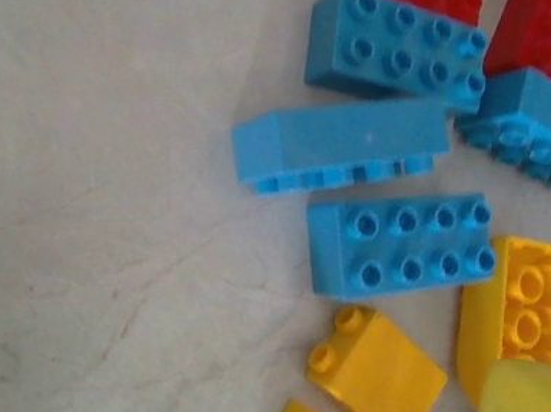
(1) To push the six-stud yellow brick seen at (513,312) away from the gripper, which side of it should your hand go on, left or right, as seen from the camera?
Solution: left
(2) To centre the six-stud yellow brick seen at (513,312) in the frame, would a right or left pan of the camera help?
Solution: right
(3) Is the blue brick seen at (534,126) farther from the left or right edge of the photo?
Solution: left
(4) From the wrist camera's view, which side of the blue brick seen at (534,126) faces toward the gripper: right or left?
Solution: left
